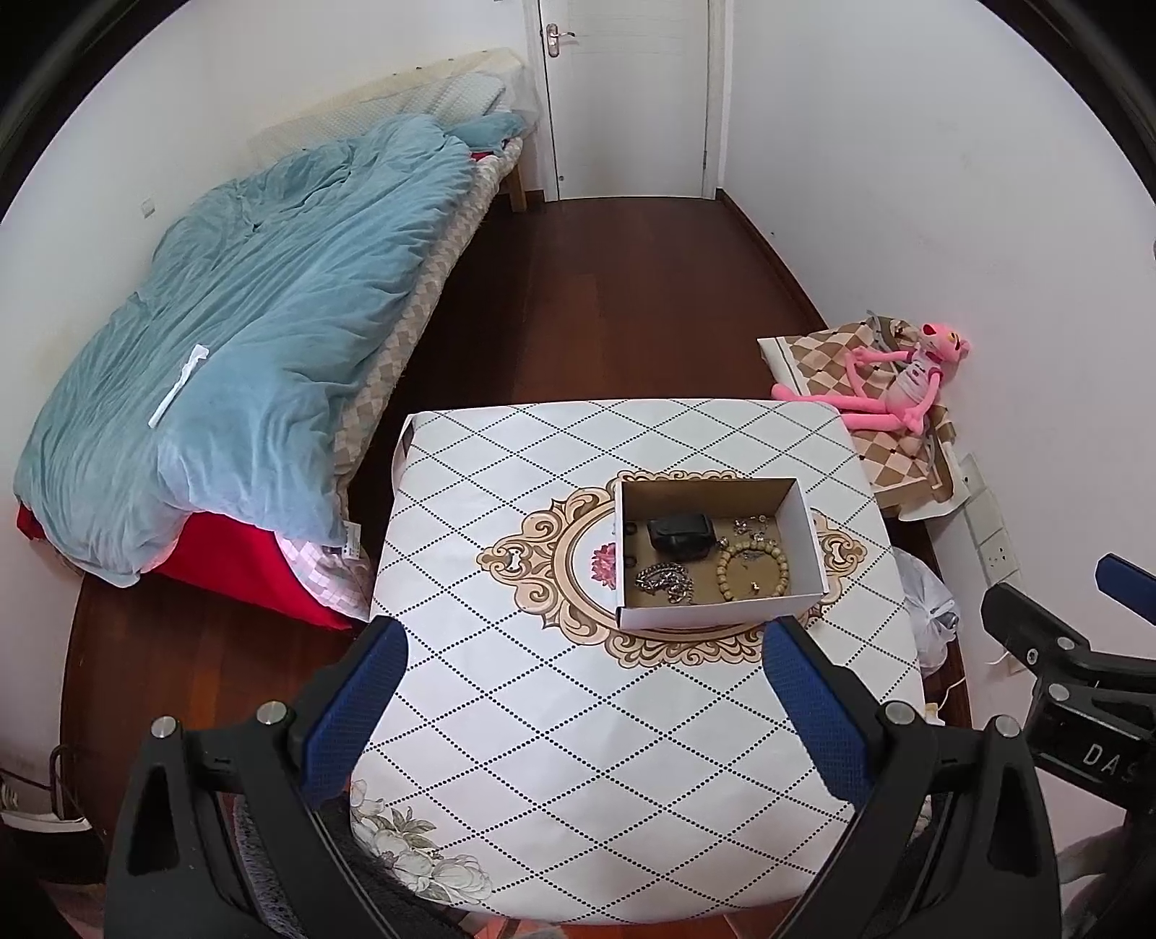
compared to the white cardboard box at (716, 612), the pink plush toy is more to the right in this shot.
With respect to the black watch, the pink plush toy is positioned to the right in the frame.
The pink plush toy is the target; the vertical direction the black watch needs to travel in the image is up.
Pushing the white cardboard box at (716, 612) to the pink plush toy moves it, in depth from the camera, farther
the pink plush toy is the destination; in depth from the camera, the black watch goes farther
Vertical direction in the photo, the pink plush toy to the white cardboard box at (716, 612): down.
